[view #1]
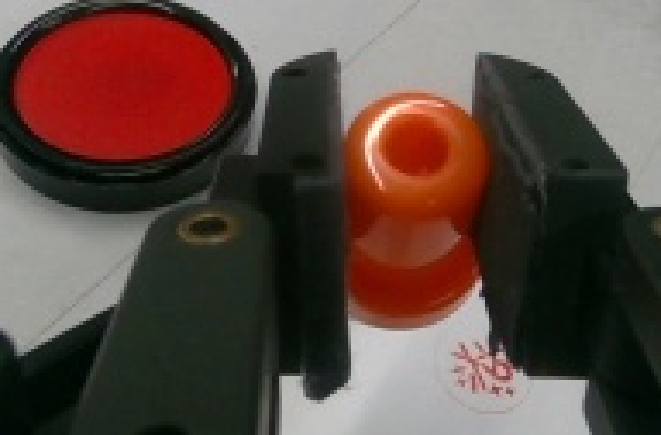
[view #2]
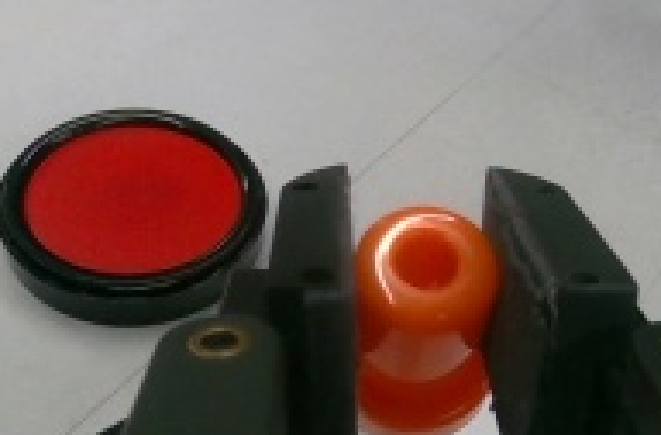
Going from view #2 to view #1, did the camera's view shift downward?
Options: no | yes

yes

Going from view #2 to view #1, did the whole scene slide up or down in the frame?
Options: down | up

up

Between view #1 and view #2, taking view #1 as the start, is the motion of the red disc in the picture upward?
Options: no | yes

no

